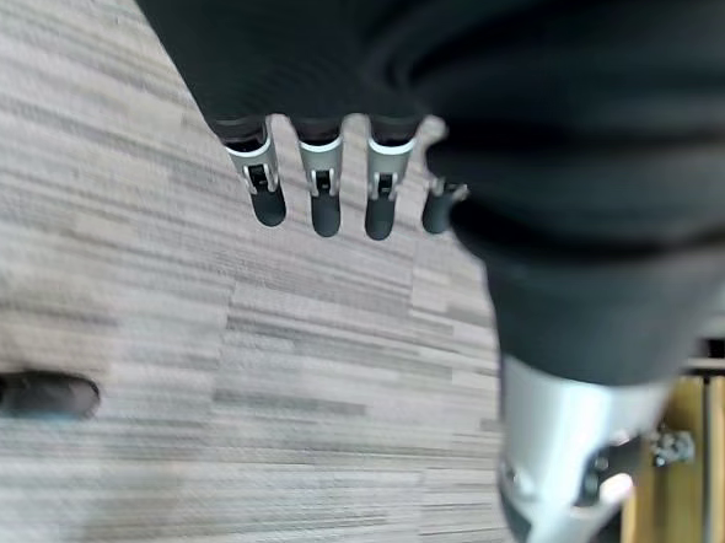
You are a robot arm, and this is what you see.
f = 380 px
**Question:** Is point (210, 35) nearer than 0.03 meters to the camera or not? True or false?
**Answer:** False.

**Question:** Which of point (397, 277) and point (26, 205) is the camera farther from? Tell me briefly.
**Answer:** Seen from the camera, of point (397, 277) and point (26, 205) the further one is point (397, 277).

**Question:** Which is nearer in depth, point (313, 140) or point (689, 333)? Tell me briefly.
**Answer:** Measured from the camera, the closer of point (313, 140) and point (689, 333) is point (689, 333).

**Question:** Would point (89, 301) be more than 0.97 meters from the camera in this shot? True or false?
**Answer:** False.

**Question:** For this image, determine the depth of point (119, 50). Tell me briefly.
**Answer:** From where the picture was taken, point (119, 50) is about 0.552 meters away.

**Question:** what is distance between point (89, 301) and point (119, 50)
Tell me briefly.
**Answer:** The actual distance between point (89, 301) and point (119, 50) is close to 0.337 meters.

